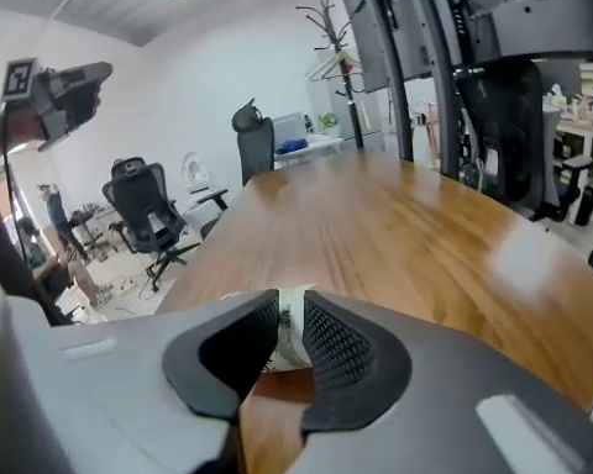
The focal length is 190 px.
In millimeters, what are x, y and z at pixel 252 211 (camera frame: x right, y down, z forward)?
(-115, -65, 473)

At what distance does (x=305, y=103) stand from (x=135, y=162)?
1801mm

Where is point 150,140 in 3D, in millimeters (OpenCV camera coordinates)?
(-1927, -1186, 1818)

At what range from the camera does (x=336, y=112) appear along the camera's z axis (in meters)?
1.333

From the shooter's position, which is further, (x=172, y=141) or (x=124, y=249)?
(x=124, y=249)

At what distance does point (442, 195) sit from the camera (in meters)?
0.291

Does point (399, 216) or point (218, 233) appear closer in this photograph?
point (399, 216)

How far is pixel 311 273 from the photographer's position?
0.241m

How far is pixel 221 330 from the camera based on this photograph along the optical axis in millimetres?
71

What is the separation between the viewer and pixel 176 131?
1.810m

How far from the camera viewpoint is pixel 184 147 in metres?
1.918

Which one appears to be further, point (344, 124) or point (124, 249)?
point (124, 249)

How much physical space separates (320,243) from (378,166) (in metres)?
0.394

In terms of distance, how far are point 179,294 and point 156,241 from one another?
135.7 centimetres

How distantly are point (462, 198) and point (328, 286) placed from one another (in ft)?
0.964

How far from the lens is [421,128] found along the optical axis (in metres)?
1.333

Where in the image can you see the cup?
[289, 330]

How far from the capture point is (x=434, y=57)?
0.714 feet
